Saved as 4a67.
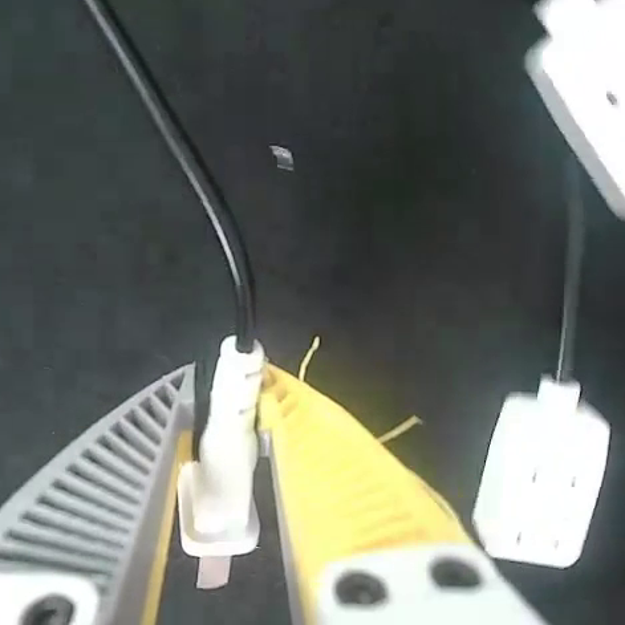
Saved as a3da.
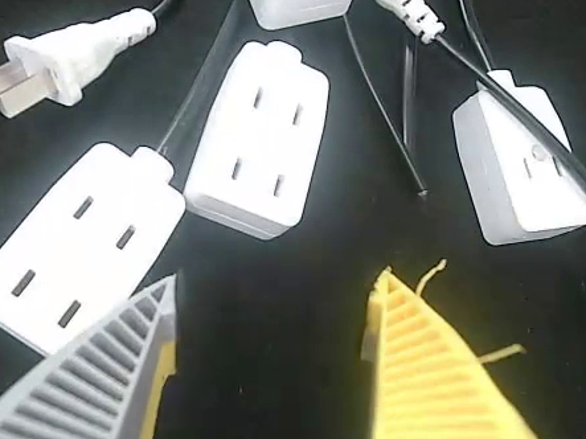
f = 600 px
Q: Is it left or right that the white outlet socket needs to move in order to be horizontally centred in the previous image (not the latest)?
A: left
